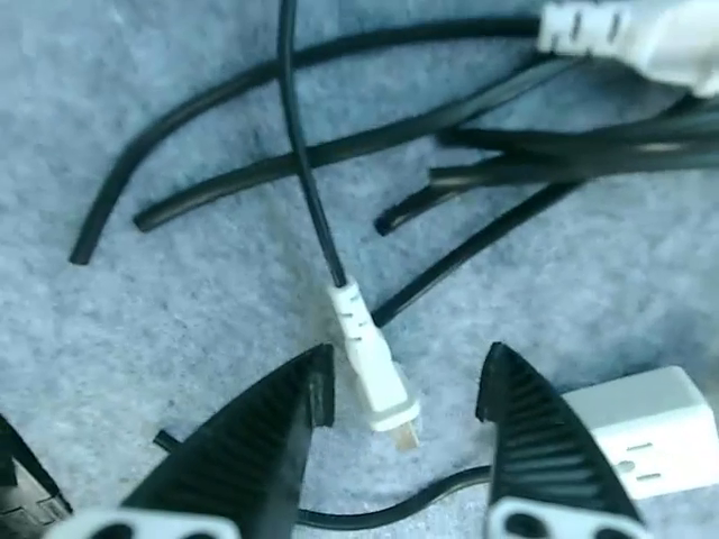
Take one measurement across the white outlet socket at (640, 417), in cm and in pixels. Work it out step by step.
Physical span: about 3.5 cm
Edge pixels: (630, 375), (660, 494)
Span in the image = sqrt((660 - 630)^2 + (494 - 375)^2) = 123 px
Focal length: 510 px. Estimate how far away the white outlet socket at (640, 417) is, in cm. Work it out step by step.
Depth = focal length * physical span / span in the image = 510 * 3.5 / 123 = 14.5 cm
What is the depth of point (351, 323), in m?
0.139
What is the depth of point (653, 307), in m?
0.148
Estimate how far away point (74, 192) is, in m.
0.137
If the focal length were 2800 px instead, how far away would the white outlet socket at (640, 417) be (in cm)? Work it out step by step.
Depth = focal length * physical span / span in the image = 2800 * 3.5 / 123 = 79.7 cm
